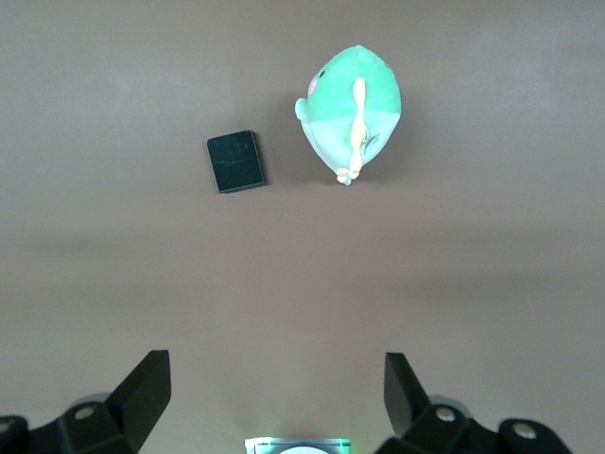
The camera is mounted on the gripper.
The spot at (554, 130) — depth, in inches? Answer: about 21.2 inches
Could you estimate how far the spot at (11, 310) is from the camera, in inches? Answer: about 24.8 inches
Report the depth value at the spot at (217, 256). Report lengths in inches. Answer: about 23.5 inches
